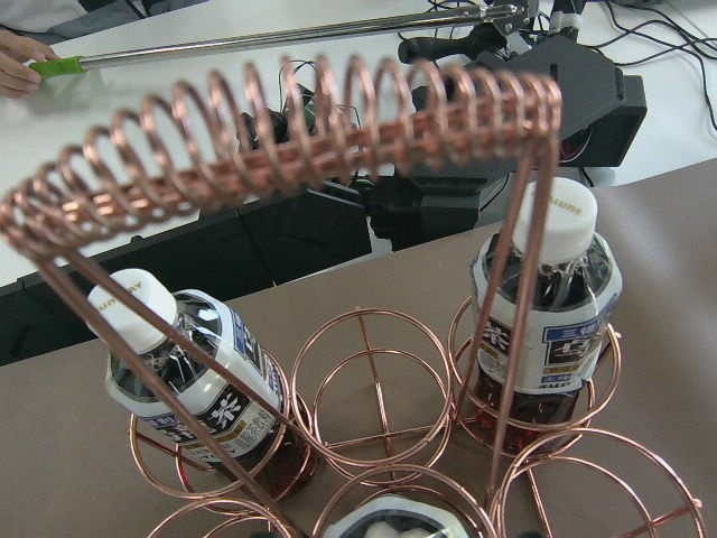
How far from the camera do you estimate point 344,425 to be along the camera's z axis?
1.241 feet

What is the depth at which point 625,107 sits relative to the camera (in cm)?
48.9

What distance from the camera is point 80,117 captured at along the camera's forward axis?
0.763m

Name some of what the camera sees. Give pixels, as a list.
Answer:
- copper wire rack [337,124]

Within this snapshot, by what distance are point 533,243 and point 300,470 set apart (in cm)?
25.0

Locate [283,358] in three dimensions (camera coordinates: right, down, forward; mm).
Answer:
(-59, 68, 413)

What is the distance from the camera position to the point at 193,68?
78.9 cm

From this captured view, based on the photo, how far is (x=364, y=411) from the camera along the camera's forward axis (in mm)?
382

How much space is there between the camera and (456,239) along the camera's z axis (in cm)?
45.0

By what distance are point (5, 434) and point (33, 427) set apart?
23 millimetres

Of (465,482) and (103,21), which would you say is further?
(103,21)

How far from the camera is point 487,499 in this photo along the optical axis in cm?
24.7

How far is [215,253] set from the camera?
0.457 metres

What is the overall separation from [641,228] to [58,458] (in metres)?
0.495

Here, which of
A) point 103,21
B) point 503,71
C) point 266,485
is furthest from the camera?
point 103,21

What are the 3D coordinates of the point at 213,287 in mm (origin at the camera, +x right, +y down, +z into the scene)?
(-137, 15, 490)

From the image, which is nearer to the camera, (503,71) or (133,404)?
(133,404)

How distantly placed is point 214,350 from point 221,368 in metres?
0.052
